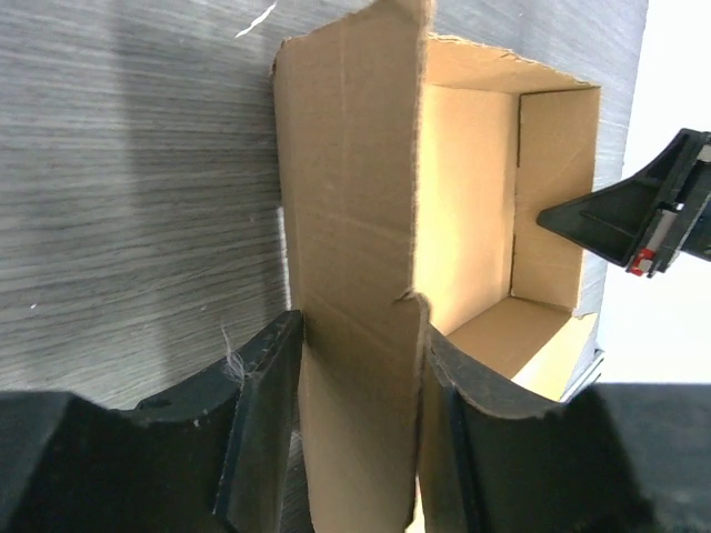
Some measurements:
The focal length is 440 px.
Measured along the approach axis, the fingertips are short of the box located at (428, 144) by 5.7 inches.
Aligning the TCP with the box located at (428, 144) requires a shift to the right.
